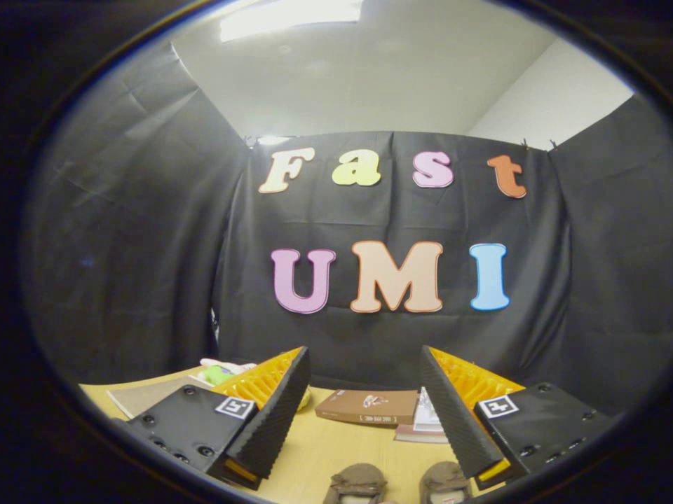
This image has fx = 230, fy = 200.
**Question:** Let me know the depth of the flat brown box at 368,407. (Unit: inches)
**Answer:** 18.3

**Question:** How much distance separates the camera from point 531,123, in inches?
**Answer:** 38.7

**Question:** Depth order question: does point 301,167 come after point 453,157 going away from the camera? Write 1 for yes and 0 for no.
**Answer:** 1

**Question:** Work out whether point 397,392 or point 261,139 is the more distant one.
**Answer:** point 261,139

